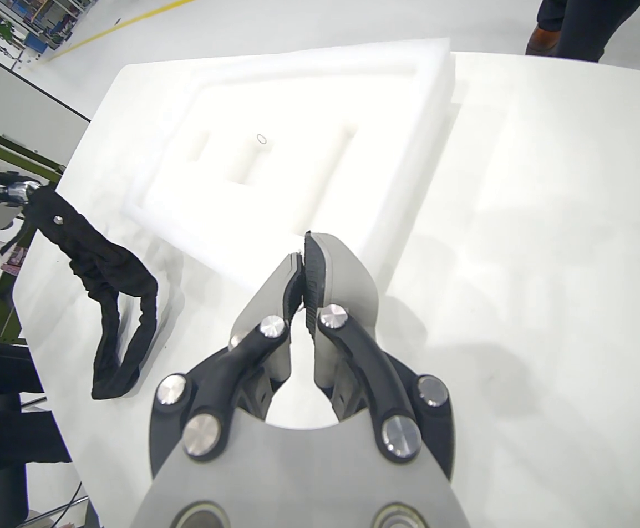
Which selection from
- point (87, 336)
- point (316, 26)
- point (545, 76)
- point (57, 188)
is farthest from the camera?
point (316, 26)

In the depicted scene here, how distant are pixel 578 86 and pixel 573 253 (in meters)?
0.12

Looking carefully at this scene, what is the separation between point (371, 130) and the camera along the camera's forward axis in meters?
0.19

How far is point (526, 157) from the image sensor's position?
0.563 ft

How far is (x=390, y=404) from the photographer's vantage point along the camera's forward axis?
6.4cm

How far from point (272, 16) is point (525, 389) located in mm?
2025

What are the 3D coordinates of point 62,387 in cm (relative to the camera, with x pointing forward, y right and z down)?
(36.8, -38.8, 18.7)

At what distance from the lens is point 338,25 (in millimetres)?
1171

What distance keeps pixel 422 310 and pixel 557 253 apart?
8.7 centimetres

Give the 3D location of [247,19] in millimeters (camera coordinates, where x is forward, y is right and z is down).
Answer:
(1538, -463, -1543)

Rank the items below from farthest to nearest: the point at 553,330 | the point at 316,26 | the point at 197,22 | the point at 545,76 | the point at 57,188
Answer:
the point at 197,22, the point at 316,26, the point at 57,188, the point at 545,76, the point at 553,330

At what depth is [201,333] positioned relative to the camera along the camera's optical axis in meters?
0.27

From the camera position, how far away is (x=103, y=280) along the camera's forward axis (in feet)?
0.96

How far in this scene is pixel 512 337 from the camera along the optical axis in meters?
0.16

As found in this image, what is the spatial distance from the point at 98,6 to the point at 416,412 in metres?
6.98

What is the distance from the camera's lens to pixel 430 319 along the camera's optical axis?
0.18 metres

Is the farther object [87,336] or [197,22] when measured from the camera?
[197,22]

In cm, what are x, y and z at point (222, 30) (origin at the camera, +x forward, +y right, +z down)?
(164.2, -66.3, -157.7)

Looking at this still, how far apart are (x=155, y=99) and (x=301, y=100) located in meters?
0.35

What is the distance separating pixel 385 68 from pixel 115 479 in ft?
1.59

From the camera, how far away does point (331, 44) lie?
1163 mm

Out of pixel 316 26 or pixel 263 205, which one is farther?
pixel 316 26

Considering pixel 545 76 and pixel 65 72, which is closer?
pixel 545 76
